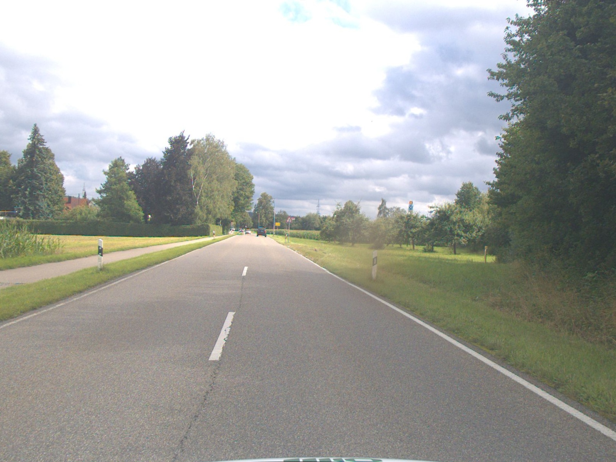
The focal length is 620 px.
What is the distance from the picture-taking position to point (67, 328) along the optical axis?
9.24 meters

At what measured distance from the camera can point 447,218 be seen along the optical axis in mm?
76993

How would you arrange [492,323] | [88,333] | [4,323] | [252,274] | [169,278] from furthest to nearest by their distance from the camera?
[252,274] → [169,278] → [492,323] → [4,323] → [88,333]

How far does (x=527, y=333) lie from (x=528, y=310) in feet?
9.54

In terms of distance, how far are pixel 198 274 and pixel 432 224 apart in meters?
61.3

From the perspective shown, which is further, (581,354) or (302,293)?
(302,293)

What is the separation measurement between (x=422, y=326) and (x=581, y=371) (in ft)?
10.9

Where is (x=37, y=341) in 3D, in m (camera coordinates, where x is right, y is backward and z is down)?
(-3.61, -8.26, 1.40)

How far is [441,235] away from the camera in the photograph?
74.7m

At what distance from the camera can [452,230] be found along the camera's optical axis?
246 feet

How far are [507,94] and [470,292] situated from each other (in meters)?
5.76

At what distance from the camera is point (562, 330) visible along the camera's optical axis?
10370 millimetres

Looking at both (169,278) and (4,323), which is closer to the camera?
(4,323)

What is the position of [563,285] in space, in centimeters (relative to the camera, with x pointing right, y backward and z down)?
(643, -1574, 132)

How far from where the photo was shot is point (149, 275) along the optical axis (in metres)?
18.3

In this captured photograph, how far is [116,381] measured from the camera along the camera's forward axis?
20.2 feet

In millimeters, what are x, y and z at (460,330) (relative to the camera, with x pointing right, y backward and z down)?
(2325, -9541, 1453)

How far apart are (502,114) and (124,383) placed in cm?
1549

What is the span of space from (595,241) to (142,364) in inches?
464

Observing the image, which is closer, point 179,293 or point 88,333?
point 88,333

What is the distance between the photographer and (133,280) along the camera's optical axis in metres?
16.6

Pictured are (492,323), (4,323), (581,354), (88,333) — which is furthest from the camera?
(492,323)

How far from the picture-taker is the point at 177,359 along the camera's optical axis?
7256mm
